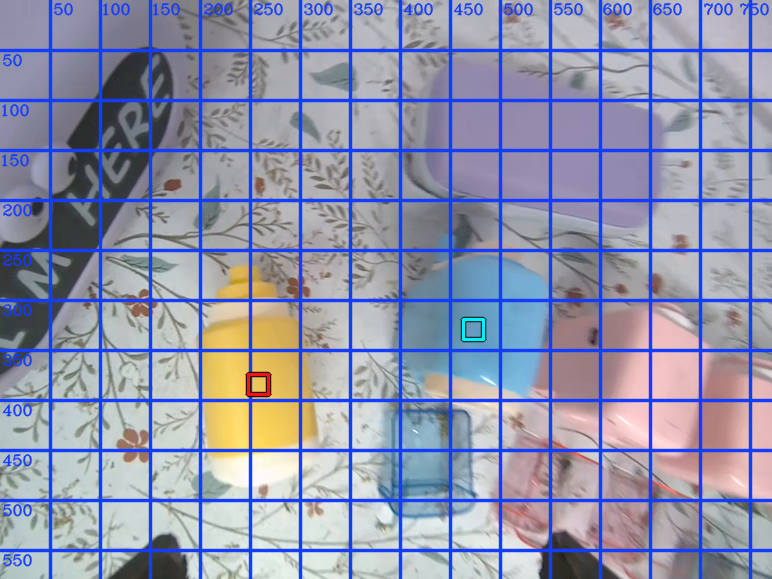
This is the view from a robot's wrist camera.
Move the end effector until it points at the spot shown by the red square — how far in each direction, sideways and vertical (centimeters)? 4.5 cm left / 0.4 cm up
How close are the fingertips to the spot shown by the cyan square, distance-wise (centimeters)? 10.4 cm
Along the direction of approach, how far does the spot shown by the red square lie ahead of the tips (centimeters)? 6.4 cm
